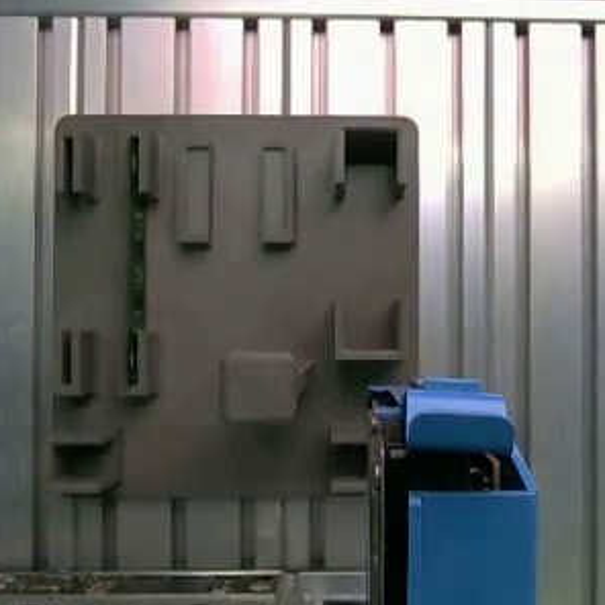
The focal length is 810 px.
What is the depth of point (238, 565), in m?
0.464
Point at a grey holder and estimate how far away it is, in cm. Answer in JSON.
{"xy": [236, 274], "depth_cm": 45.7}
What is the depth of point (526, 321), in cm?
47.5
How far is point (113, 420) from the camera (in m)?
0.454
